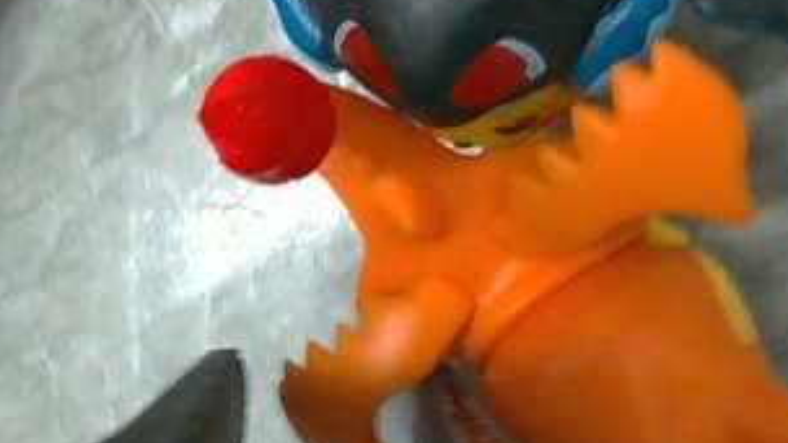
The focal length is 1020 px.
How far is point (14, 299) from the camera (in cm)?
19.7
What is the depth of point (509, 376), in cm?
12.3
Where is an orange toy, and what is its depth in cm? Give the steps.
Pixel: (522, 265)
Edge pixels: (285, 374), (701, 254)
Span in the image = sqrt((701 - 285)**2 + (374 - 254)**2) = 433 px
Real span ~ 5.7 cm
Depth = focal length * real span / span in the image = 1020 * 5.7 / 433 = 13.4 cm
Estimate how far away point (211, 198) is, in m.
0.179
